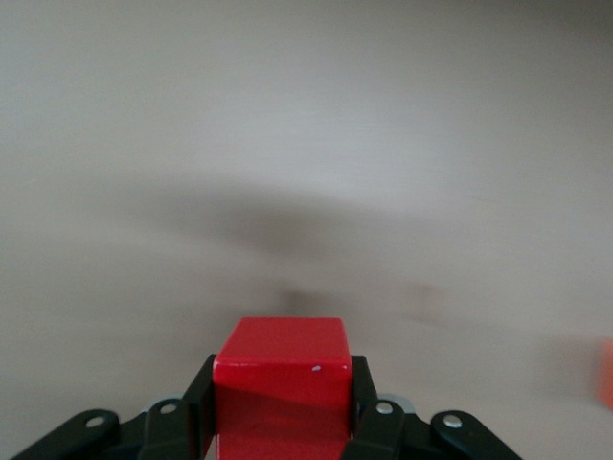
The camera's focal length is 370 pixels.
Operator: How far off is the red block at (279, 384) from whoever took this picture (inches)?
Robot: 5.2
Operator: How far off is the point at (404, 263) from whoever took this picture (inches)?
Robot: 10.6
Operator: How far off is the point at (464, 240) from whoever took this picture (inches)?
Robot: 10.6
Operator: How far off is the point at (262, 420) from whoever took this picture (inches)?
Robot: 5.2
Operator: How far off is the point at (156, 154) from whoever took this picture (inches)?
Robot: 10.1
